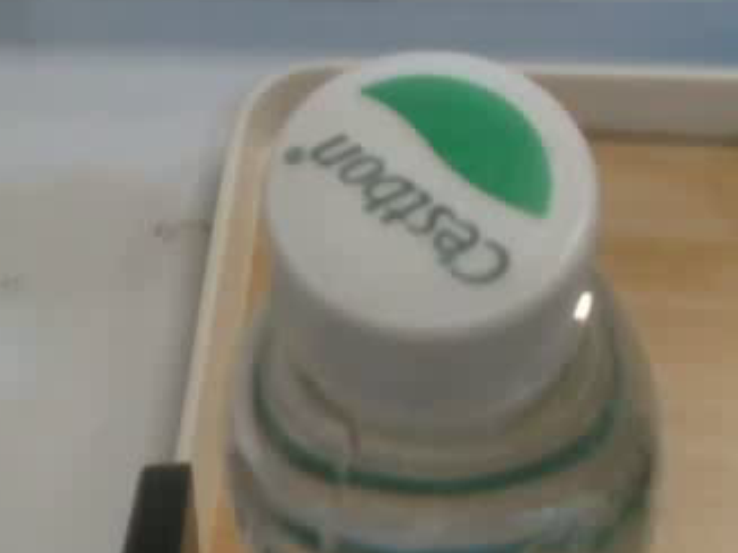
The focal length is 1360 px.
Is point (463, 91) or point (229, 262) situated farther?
point (229, 262)

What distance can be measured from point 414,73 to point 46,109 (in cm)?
25.1

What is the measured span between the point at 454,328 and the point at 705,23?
273 mm

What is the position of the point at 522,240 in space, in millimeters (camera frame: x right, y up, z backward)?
(14, 3, -128)

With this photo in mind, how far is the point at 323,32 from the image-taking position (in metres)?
0.379

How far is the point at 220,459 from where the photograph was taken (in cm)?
31.0

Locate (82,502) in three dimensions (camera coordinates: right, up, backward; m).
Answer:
(-0.067, -0.053, -0.315)

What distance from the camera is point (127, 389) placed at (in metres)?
0.328

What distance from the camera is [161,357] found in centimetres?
33.2

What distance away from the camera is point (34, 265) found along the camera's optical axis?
1.135ft

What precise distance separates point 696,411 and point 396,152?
20.1 cm

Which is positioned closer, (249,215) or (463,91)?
(463,91)

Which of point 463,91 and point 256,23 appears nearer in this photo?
point 463,91

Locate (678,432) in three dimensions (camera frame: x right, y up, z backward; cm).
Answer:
(6.9, -3.5, -31.5)

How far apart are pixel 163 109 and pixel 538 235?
0.254 metres

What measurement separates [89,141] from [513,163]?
251 mm

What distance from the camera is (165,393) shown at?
0.327 meters

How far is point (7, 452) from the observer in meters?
0.321

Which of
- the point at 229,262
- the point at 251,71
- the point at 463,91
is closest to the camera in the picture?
the point at 463,91

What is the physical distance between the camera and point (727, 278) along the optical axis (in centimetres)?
33.4

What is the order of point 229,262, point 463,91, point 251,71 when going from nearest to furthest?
1. point 463,91
2. point 229,262
3. point 251,71

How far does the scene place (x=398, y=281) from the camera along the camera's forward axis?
128mm

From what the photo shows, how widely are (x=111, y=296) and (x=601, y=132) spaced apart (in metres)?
0.132
